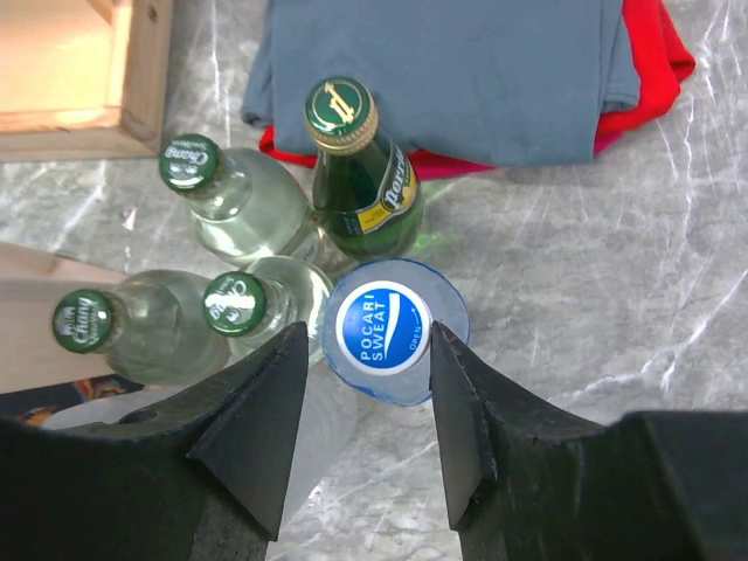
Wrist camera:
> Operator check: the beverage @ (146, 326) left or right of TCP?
Left.
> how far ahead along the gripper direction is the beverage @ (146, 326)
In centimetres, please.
3.3cm.
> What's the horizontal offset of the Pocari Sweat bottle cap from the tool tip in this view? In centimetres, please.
Right by 0.5cm.
